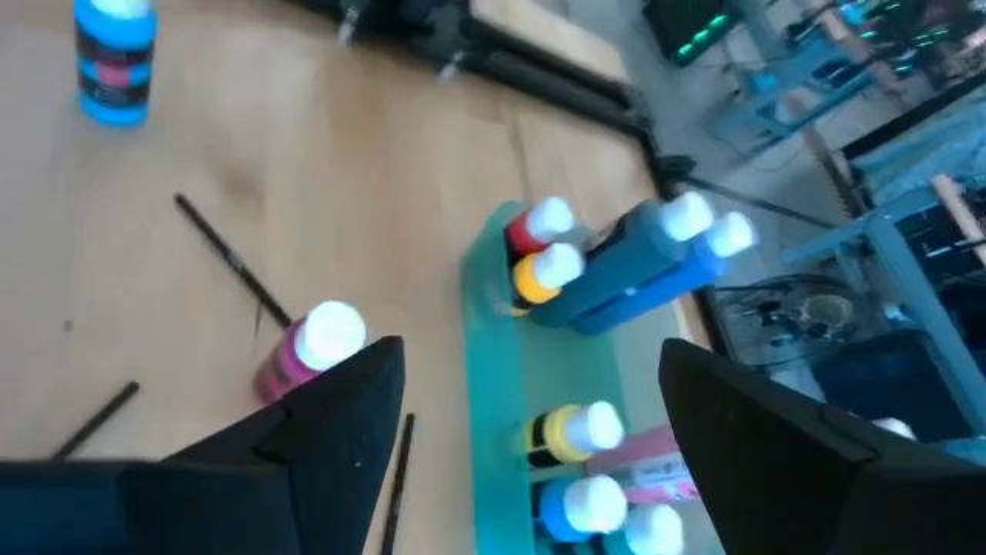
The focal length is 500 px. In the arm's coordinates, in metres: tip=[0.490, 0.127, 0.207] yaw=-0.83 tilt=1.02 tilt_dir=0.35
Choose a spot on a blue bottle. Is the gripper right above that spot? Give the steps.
Blue bottle: pixel (103, 36)
Where the gripper would land: (293, 488)
Gap right in the picture ≈ -0.150 m
Gap up in the picture ≈ 0.190 m
Picture right, in the arm's axes = (cos(yaw), sin(yaw)) = (cos(-0.83), sin(-0.83)) = (0.675, -0.738)
Picture up, in the arm's axes = (-sin(yaw), cos(yaw)) = (0.738, 0.675)
Move = gap right × picture right + gap up × picture up = -0.150 × (0.675, -0.738) + 0.190 × (0.738, 0.675) = (0.039, 0.239) m
New position = tip + move = (0.490, 0.127) + (0.039, 0.239) = (0.529, 0.366) m
Length of the move = √(0.039² + 0.239²) = 0.242 m
Lined up (within 0.02 m)? 0.242 ≥ 0.02, so no
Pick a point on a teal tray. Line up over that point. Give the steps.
Teal tray: pixel (539, 369)
Where the gripper would land: (293, 488)
Gap right in the picture ≈ 0.177 m
Gap up in the picture ≈ 0.106 m
Picture right, in the arm's axes = (cos(yaw), sin(yaw)) = (cos(-0.83), sin(-0.83)) = (0.675, -0.738)
Picture up, in the arm's axes = (-sin(yaw), cos(yaw)) = (0.738, 0.675)
Move = gap right × picture right + gap up × picture up = 0.177 × (0.675, -0.738) + 0.106 × (0.738, 0.675) = (0.198, -0.059) m
New position = tip + move = (0.490, 0.127) + (0.198, -0.059) = (0.688, 0.068) m
Length of the move = √(0.198² + (-0.059)²) = 0.207 m
Lined up already (within 0.02 m)? 0.207 ≥ 0.02, so no
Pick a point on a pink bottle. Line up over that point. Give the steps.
Pink bottle: pixel (644, 463)
Where the gripper would land: (293, 488)
Gap right in the picture ≈ 0.217 m
Gap up in the picture ≈ 0.027 m
Picture right, in the arm's axes = (cos(yaw), sin(yaw)) = (cos(-0.83), sin(-0.83)) = (0.675, -0.738)
Picture up, in the arm's axes = (-sin(yaw), cos(yaw)) = (0.738, 0.675)
Move = gap right × picture right + gap up × picture up = 0.217 × (0.675, -0.738) + 0.027 × (0.738, 0.675) = (0.166, -0.142) m
New position = tip + move = (0.490, 0.127) + (0.166, -0.142) = (0.656, -0.015) m
Length of the move = √(0.166² + (-0.142)²) = 0.218 m
Lined up already (within 0.02 m)? 0.218 ≥ 0.02, so no
